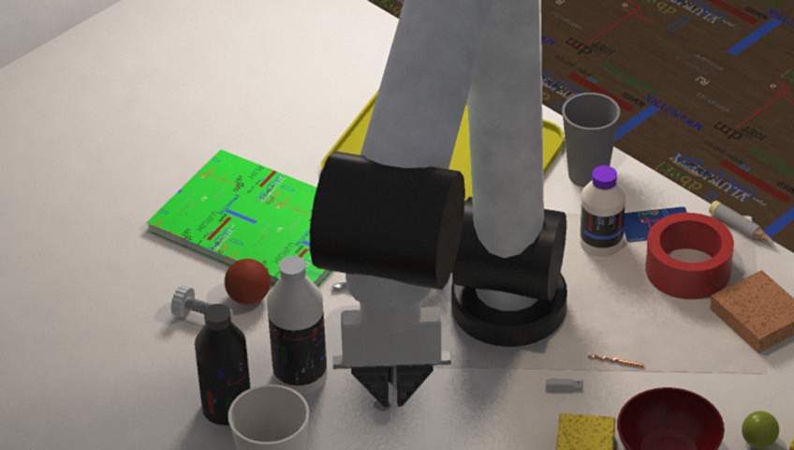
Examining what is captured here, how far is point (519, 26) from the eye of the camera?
2.372 meters

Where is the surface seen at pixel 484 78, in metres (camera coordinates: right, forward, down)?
(0.093, 2.434, -0.156)

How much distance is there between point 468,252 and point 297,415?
0.949ft

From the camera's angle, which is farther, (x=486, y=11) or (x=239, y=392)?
(x=239, y=392)

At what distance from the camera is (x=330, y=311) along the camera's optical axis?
277.9cm

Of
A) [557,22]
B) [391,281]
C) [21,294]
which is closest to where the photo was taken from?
[391,281]

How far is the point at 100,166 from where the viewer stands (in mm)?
2988

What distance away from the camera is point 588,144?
287.6 cm

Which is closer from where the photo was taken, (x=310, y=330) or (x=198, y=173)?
(x=310, y=330)

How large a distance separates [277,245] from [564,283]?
365 mm

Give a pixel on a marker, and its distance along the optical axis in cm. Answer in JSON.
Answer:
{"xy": [738, 221], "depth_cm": 285.8}

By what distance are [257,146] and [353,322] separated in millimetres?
935

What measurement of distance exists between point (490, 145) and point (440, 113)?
0.470 m

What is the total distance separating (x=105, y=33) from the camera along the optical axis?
3199mm

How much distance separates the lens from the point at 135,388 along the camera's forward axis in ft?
8.829

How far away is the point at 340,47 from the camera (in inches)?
124.53

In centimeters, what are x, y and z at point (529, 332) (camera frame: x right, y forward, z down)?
(15.7, 271.0, 12.7)

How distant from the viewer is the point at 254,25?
320.4cm
